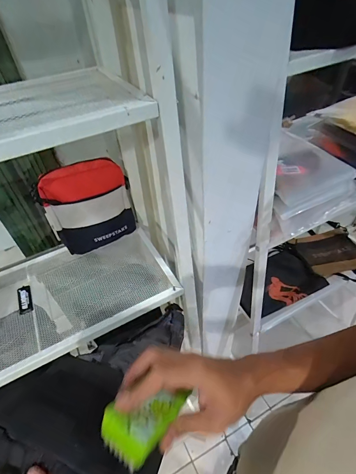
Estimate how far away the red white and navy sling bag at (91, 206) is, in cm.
59.2
